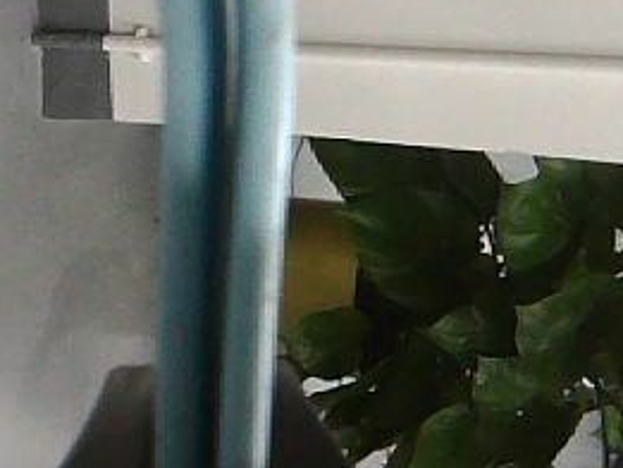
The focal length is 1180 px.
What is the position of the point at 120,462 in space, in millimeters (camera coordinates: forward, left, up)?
(100, 16, -19)

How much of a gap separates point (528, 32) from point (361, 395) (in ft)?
2.196

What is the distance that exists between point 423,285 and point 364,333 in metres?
0.123

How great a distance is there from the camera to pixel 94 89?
1490 mm

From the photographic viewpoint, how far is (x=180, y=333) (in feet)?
0.296

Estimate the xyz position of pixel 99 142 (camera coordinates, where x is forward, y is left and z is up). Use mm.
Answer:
(1841, 337, 144)

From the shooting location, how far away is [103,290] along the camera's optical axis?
1.905 metres

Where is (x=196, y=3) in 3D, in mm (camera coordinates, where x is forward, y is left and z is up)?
(83, 8, 16)

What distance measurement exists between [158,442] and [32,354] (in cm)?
168.4

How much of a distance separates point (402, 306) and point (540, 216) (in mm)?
272

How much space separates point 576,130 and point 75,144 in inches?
32.25

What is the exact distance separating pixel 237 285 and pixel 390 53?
4.075ft

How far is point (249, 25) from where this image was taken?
0.274 ft

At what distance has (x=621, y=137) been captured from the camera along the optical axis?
1244mm

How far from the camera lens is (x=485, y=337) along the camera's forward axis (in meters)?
1.576

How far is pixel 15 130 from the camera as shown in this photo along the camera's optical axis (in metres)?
1.622

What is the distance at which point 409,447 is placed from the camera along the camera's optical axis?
5.353ft

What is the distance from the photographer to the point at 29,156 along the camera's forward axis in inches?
65.43
